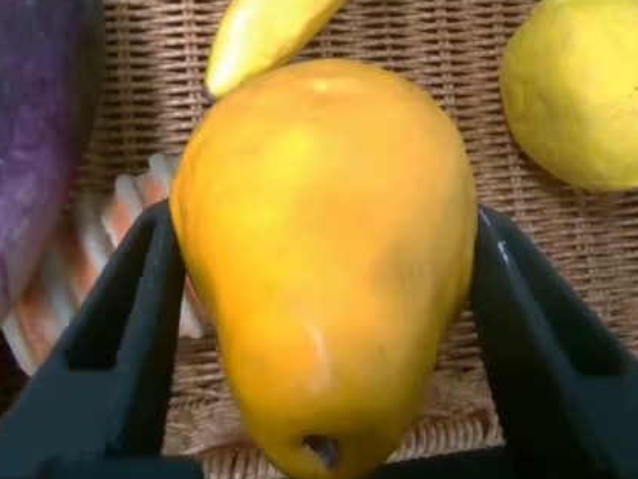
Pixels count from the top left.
Input: The spot at (71, 239) is how far from the camera? Give it in meters.
Output: 0.151 metres.
Input: The spot at (444, 267) is how far from the camera? Give it in meters.
Output: 0.094 metres.
Input: The spot at (303, 182) is how far from the camera? Give it in meters.
Output: 0.085 metres.
Input: The spot at (387, 331) is how far from the camera? Give it in meters.
Output: 0.081 metres.
Input: The spot at (577, 228) is how far from the camera? Give it in meters.
Output: 0.241 metres.
